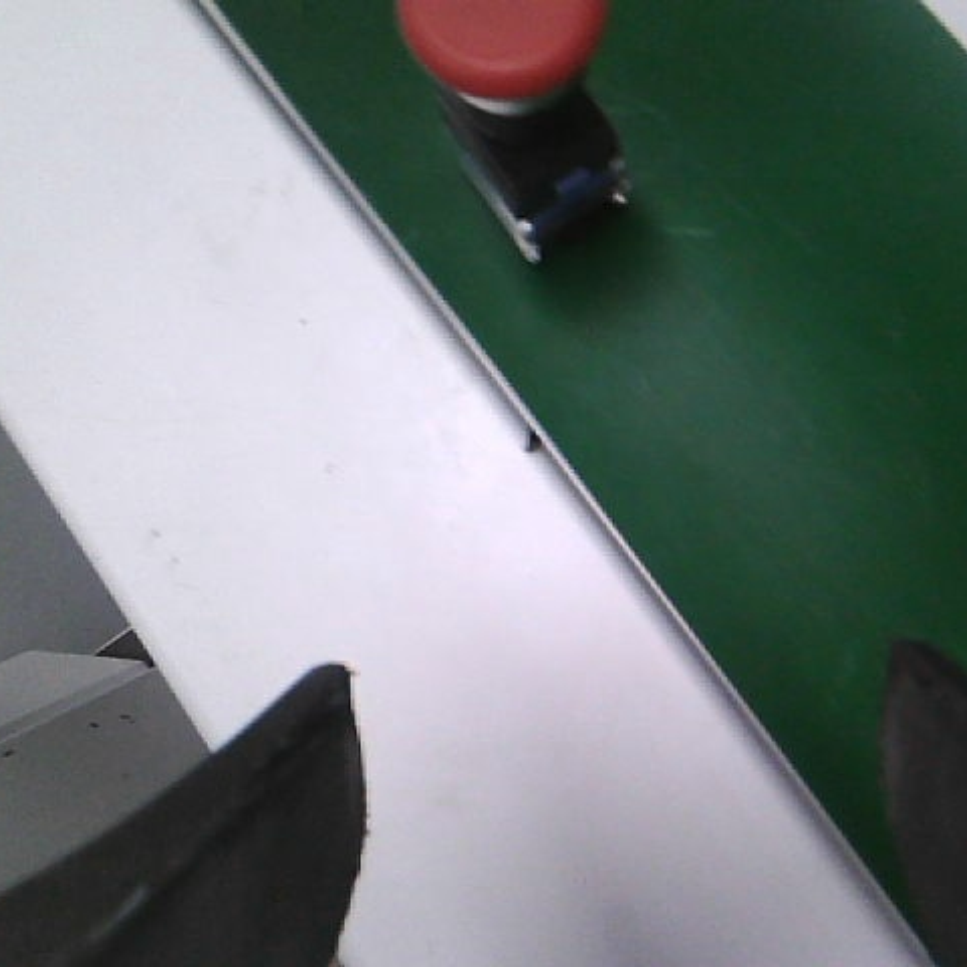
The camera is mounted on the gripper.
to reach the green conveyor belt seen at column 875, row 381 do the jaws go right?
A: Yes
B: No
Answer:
A: Yes
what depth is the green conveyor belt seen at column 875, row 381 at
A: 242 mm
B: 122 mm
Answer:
A: 242 mm
